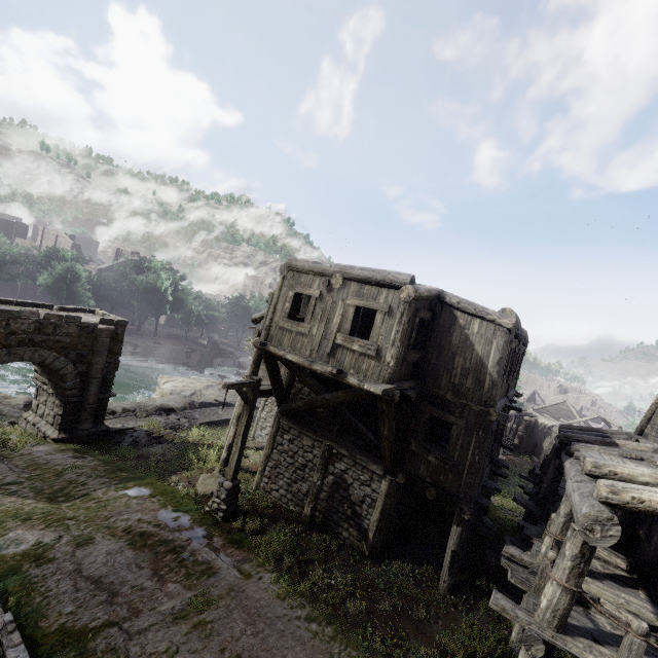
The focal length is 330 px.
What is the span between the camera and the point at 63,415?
1469 centimetres

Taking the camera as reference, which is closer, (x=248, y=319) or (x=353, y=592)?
(x=353, y=592)

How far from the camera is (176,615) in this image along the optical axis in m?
7.00

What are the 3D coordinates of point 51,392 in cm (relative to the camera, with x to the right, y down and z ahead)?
(-1245, 284, 1478)

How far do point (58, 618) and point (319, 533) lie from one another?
6898 millimetres

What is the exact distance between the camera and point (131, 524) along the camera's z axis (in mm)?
9469

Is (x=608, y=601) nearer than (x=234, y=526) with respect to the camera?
Yes

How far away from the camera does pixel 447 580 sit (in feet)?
30.7

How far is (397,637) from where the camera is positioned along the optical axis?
25.5ft

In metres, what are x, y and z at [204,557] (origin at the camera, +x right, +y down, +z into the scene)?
(-3.31, 6.06, 8.71)

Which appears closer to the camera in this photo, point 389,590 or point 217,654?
point 217,654

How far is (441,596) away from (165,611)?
23.5 ft

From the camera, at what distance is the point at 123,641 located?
6254 millimetres

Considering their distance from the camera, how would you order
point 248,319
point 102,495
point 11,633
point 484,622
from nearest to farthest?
point 11,633 < point 484,622 < point 102,495 < point 248,319

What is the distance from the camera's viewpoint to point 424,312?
964cm

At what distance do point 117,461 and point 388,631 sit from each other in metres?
12.1

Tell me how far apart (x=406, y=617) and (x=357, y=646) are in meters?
1.84

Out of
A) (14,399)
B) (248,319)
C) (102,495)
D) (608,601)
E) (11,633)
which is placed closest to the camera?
(11,633)

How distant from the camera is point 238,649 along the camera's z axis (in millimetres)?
6562

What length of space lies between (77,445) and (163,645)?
1211cm

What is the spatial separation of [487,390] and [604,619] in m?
5.04

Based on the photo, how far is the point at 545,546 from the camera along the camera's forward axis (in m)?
7.79

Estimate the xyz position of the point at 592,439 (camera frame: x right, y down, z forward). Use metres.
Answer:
(8.67, 3.63, 10.81)
